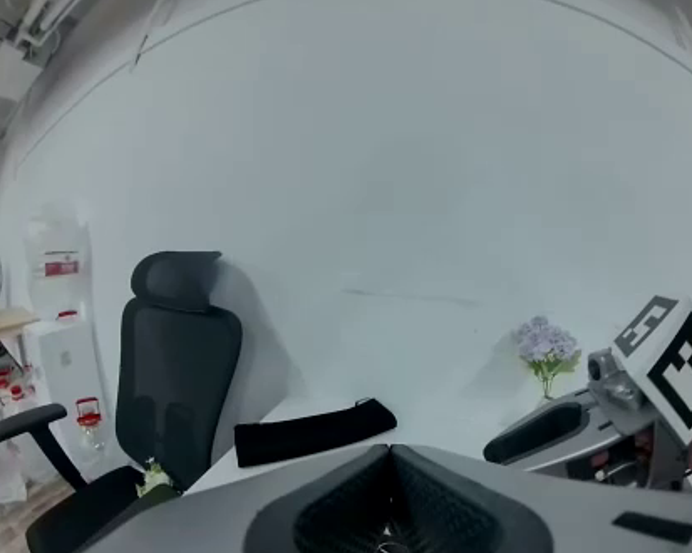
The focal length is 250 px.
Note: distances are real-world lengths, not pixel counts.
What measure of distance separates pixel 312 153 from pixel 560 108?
2.139ft

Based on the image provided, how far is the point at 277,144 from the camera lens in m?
0.667

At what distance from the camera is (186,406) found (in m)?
0.556

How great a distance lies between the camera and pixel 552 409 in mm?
152

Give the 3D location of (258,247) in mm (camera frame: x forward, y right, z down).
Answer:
(683, -232, -81)

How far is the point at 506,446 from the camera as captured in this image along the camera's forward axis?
0.158 metres

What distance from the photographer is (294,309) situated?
2.159ft

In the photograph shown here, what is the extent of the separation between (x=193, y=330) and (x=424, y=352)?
586 millimetres

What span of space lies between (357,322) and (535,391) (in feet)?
1.634

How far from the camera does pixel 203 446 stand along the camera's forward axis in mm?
518

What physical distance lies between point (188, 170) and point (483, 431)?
114.3cm

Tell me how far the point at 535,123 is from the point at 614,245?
1.213 feet

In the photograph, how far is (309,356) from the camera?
0.650 m

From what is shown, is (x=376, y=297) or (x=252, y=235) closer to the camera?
(x=376, y=297)

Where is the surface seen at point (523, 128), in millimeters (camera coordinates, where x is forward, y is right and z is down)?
(496, 411, -386)

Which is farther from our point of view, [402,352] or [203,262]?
[203,262]

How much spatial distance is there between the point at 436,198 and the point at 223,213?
57.4cm

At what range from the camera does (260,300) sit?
2.249ft

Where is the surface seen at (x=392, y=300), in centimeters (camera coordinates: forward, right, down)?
(58.7, 11.0, 5.6)

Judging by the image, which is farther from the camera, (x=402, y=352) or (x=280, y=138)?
(x=280, y=138)

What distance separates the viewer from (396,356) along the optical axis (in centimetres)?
58.5
